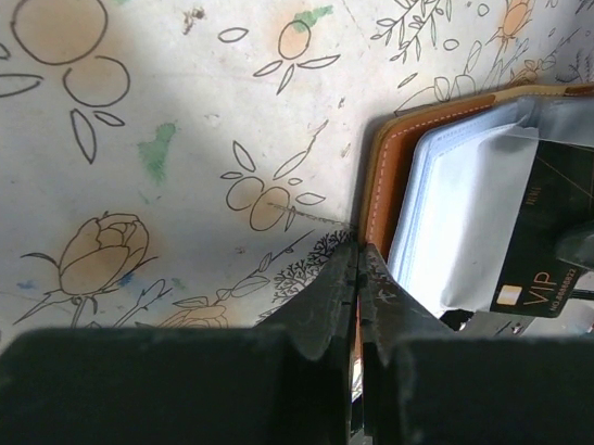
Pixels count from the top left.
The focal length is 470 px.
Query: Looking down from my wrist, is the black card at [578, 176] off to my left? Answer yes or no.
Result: no
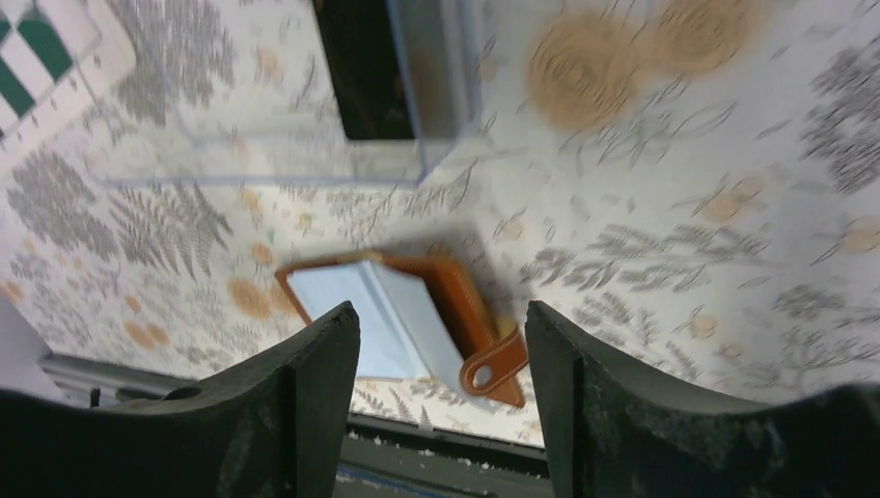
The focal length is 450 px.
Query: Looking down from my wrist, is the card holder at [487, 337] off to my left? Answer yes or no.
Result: no
